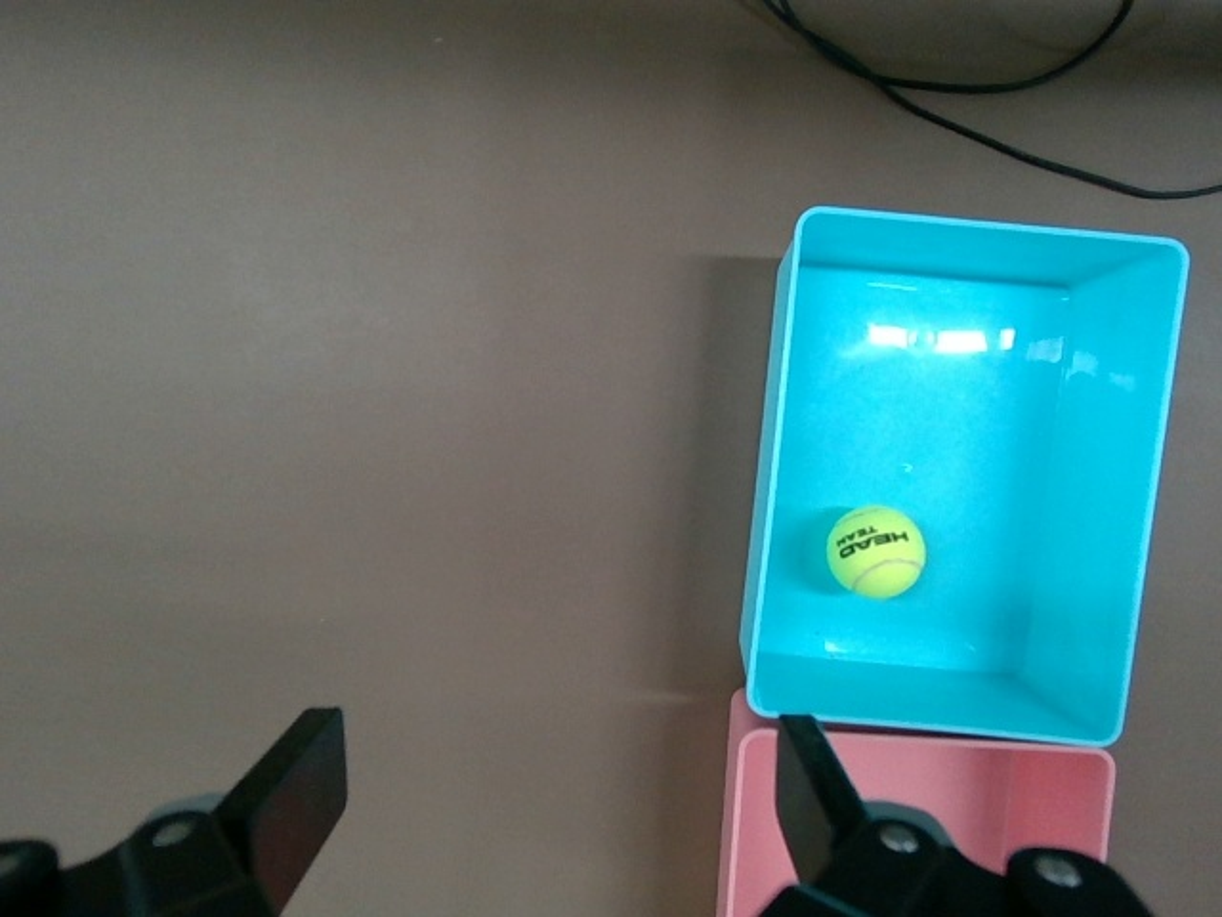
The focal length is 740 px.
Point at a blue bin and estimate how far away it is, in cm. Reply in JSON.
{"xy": [969, 373], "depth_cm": 55.4}
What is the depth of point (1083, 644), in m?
0.501
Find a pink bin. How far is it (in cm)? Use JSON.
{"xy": [1003, 797], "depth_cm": 56.7}
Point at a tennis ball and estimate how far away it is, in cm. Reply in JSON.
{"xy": [875, 545], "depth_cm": 50.1}
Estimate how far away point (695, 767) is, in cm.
57.3
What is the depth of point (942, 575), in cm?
56.3
